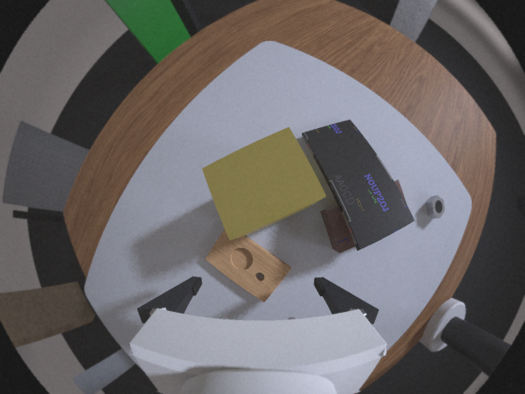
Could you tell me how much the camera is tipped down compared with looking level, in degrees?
79

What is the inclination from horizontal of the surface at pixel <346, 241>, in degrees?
0

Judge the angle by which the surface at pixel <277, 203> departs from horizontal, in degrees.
0

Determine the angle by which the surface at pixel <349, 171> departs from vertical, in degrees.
73

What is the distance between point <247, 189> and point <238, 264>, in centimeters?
10

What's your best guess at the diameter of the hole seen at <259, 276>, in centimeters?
1

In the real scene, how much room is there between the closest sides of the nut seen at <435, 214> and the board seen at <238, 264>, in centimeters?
19

